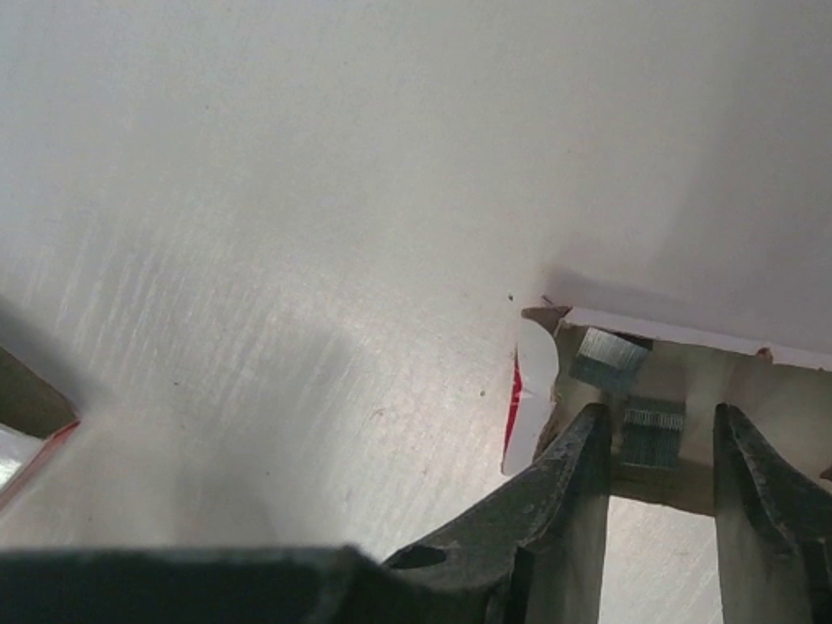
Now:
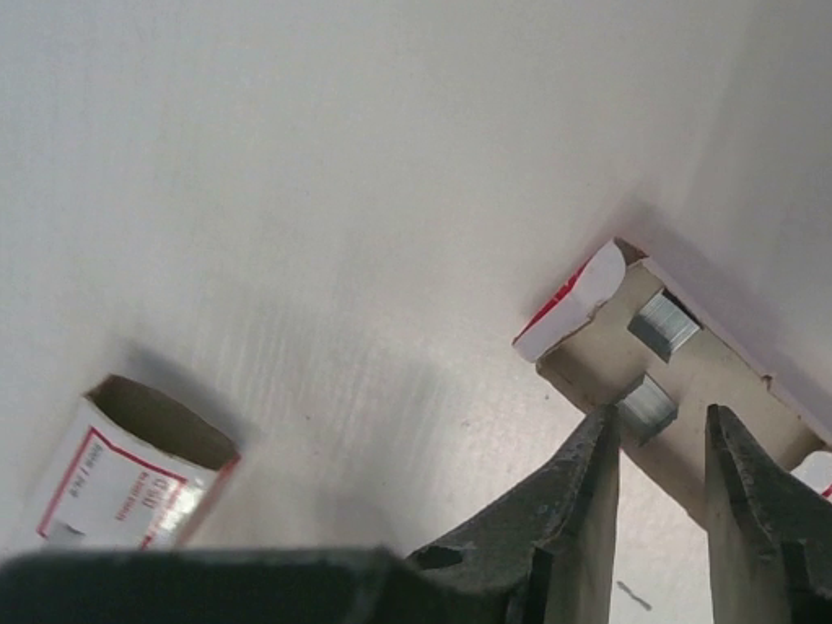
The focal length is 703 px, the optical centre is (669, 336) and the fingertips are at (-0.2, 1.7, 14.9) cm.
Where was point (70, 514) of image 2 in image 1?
out of view
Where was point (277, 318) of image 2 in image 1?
[148, 257]
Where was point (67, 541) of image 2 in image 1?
out of view
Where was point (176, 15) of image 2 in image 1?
out of view
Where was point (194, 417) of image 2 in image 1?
[19, 367]
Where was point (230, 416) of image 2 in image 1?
[69, 369]
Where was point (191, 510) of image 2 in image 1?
[0, 485]
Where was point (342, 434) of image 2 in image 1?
[220, 408]
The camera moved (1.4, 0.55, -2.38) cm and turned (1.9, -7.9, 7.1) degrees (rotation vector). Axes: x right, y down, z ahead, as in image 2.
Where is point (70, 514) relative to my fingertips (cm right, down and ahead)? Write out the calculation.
In image 1: out of view, so can't triangulate
Depth ≈ 18.3 cm
Right of the camera ≈ -15.8 cm
Down from the camera ≈ 4.7 cm
Offset = (right, down, depth) − fingertips = (-15.8, 4.7, 18.3) − (-0.2, 1.7, 14.9) = (-15.6, 3.0, 3.4) cm
Between the fingers? no
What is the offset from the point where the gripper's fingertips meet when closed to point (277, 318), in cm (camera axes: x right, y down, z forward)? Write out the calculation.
In image 1: (148, 257)
Lens distortion: small
Without the rotation = (148, 257) rotated by (-1.9, 7.9, -7.1) degrees = (282, 340)
Shift in y = 340 − 318 = 22 px
Pixels from centre = 340 − 336 = 4 px
Depth = (focal length × move down − pixels from centre × move ahead) / shift = (703 × 0.55 − 4 × (-2.38)) / 22 = (386.65 − (-9.52)) / 22 = 396.17 / 22 = 18.0 cm
Right of the camera = (x − centre x) × depth / focal length = (277 − 669) × 18.0 / 703 = -10.0 cm
Down from the camera = (y − centre y) × depth / focal length = (318 − 336) × 18.0 / 703 = -0.5 cm
Offset = (right, down, depth) − fingertips = (-10.0, -0.5, 18.0) − (-0.2, 1.7, 14.9) = (-9.8, -2.2, 3.1) cm
Between the fingers? no
